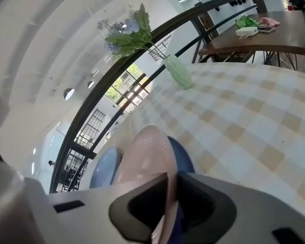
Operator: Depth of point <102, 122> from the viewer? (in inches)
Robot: 273.1 inches
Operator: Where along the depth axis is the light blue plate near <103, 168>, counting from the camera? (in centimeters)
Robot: 42.6 centimeters
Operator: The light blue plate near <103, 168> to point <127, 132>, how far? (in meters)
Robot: 0.202 meters
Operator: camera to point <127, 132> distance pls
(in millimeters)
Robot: 479 millimeters
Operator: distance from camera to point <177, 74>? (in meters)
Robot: 0.291 meters
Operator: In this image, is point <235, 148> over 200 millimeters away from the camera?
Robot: No
